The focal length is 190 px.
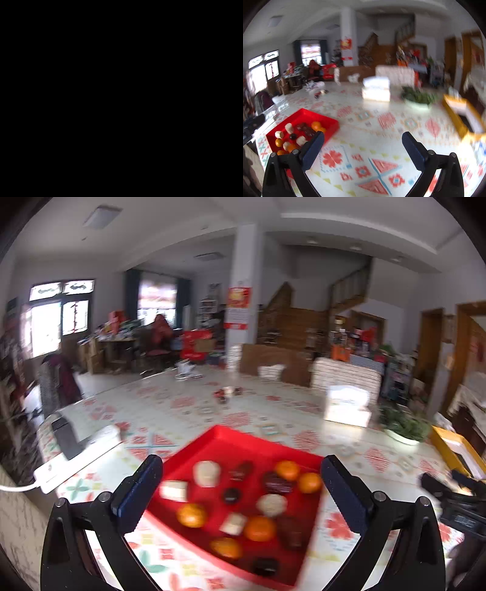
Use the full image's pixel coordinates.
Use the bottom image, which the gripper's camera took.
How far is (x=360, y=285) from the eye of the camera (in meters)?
3.346

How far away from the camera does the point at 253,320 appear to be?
8.967ft

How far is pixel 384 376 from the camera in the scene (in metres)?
3.161

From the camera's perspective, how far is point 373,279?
2988 millimetres

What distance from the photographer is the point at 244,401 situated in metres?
0.589

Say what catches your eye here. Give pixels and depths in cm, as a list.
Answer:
- red tray (243, 439): 36.0 cm

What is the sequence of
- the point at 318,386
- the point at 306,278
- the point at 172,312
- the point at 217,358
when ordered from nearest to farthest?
the point at 318,386 < the point at 217,358 < the point at 306,278 < the point at 172,312

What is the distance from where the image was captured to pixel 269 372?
3.395 ft

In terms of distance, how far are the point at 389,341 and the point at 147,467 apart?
5312 mm

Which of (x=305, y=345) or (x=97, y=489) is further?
(x=305, y=345)

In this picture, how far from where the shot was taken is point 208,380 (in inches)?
30.50

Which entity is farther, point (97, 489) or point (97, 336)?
point (97, 336)

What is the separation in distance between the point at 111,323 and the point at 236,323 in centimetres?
292.4

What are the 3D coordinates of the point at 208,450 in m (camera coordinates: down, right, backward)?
(0.094, -0.065, -0.347)

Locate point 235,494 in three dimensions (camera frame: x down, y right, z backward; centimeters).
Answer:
(12.8, -0.9, -23.1)

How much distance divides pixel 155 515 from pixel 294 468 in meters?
0.219

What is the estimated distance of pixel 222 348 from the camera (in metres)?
2.910

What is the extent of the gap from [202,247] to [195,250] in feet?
0.820
